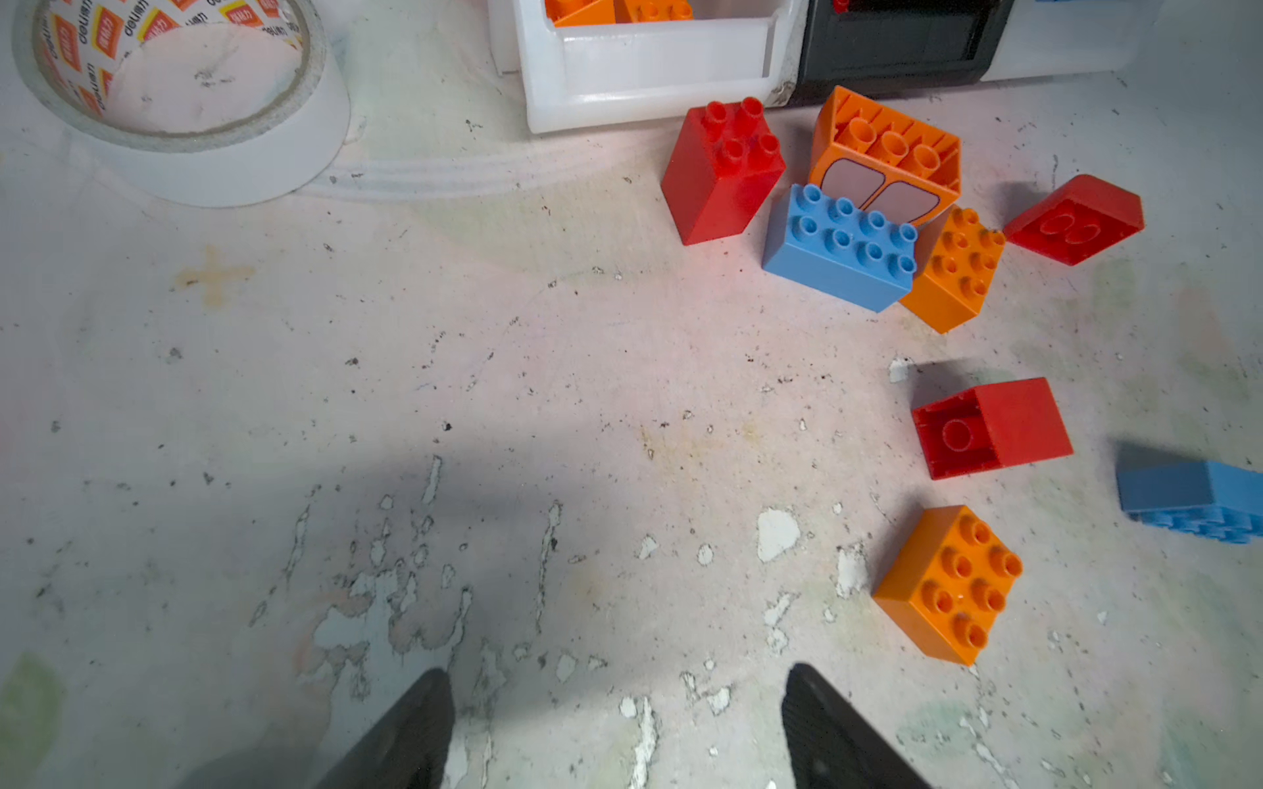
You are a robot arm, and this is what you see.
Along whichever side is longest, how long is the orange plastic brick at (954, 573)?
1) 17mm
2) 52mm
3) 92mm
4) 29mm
2
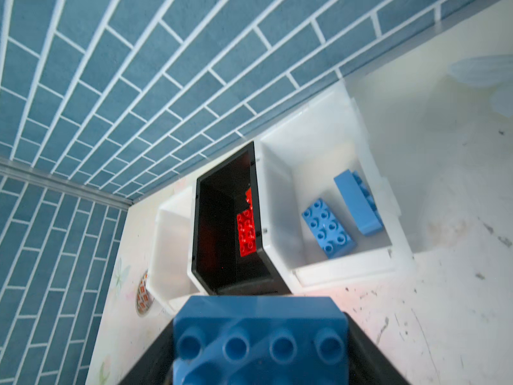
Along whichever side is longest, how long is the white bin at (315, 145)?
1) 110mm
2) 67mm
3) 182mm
3
